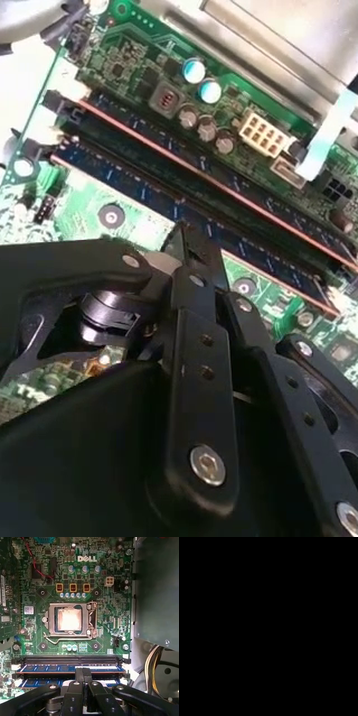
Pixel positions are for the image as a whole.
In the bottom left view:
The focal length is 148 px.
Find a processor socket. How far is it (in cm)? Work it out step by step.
Pixel: (69, 619)
Endpoints: (44, 624), (96, 621)
Size in pixels = sqrt((96 - 44)^2 + (624 - 621)^2) = 52 px
True size ≈ 7.3 cm
Depth = focal length * true size / size in pixels = 148 * 7.3 / 52 = 20.8 cm
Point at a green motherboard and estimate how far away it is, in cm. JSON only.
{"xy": [110, 611], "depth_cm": 20.9}
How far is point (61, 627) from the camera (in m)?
0.206
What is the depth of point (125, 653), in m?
0.214
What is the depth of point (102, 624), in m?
0.210
